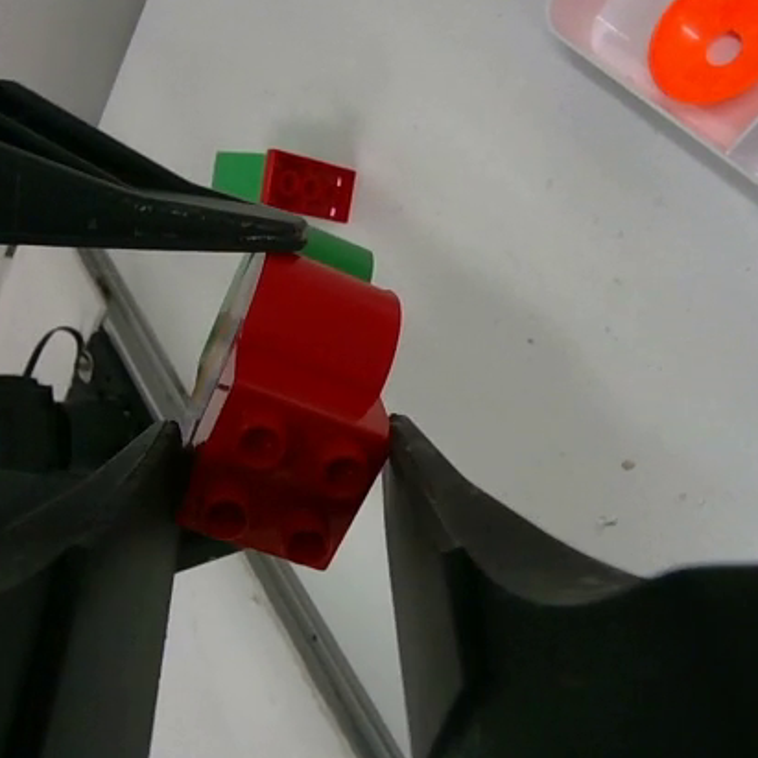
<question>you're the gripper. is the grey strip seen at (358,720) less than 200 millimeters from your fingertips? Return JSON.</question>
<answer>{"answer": false}</answer>
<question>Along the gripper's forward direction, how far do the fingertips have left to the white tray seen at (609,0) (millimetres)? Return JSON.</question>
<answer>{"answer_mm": 234}</answer>
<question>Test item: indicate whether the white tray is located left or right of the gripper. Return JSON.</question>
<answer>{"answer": "right"}</answer>
